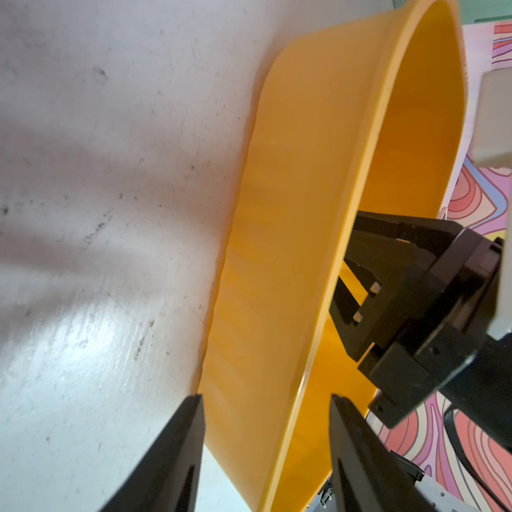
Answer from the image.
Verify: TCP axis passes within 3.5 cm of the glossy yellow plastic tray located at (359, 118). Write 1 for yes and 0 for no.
0
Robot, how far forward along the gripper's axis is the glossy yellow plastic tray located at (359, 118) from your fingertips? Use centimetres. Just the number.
3.6
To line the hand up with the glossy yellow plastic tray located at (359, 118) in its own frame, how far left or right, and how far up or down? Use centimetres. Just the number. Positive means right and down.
3.0, -8.2
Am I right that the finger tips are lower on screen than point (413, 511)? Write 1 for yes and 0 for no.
0
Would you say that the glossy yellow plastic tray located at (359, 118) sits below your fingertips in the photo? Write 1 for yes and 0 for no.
0
